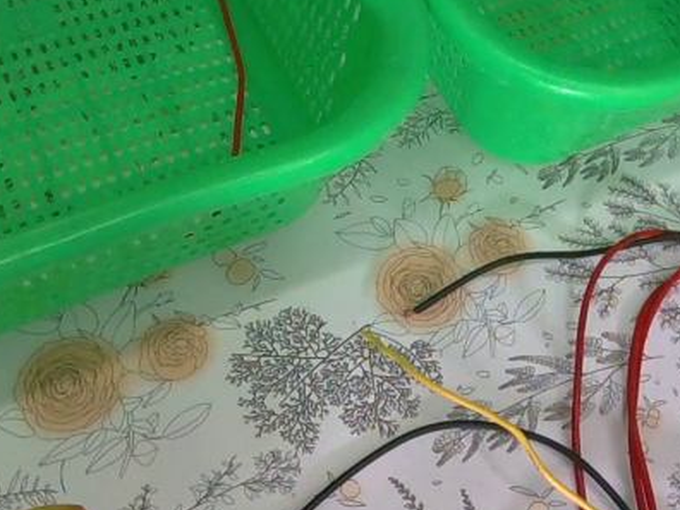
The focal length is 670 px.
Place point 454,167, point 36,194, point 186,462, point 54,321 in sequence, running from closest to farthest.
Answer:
1. point 186,462
2. point 54,321
3. point 36,194
4. point 454,167

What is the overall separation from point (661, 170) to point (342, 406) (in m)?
0.200

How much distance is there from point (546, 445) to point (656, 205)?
0.137 m

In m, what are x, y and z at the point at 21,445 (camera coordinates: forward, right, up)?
(0.255, -0.119, -0.071)

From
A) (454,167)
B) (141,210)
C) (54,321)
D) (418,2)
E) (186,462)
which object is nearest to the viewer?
(141,210)

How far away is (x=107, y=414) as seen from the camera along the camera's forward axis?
0.262 meters

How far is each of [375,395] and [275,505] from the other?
0.186ft

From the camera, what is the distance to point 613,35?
1.185 feet

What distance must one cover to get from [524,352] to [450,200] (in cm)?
8.0

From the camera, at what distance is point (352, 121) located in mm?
209

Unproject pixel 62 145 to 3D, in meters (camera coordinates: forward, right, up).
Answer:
(0.315, -0.125, 0.049)

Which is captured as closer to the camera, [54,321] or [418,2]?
[418,2]

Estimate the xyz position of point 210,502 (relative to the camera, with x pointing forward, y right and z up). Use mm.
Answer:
(248, -48, -92)

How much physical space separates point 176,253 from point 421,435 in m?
0.119

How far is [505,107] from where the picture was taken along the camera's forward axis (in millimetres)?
269

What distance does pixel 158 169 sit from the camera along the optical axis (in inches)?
12.16

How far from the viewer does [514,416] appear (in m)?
0.266

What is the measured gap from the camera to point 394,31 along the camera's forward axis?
9.07 inches

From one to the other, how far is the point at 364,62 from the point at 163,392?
0.148 m

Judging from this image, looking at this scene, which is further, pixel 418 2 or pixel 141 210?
pixel 418 2

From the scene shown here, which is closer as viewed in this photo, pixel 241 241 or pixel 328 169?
pixel 328 169

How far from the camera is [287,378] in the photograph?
0.270 m

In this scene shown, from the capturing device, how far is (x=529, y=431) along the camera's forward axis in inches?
10.15
